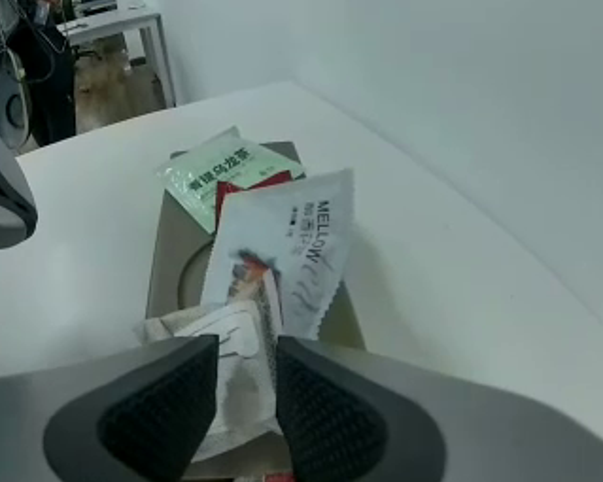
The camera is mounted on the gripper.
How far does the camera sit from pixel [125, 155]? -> 33.2 cm
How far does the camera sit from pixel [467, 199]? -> 33.2 cm
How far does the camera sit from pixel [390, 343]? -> 22.1 cm
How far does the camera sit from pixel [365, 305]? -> 23.9 cm
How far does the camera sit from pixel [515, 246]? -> 29.0 cm
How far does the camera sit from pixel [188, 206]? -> 19.2 cm
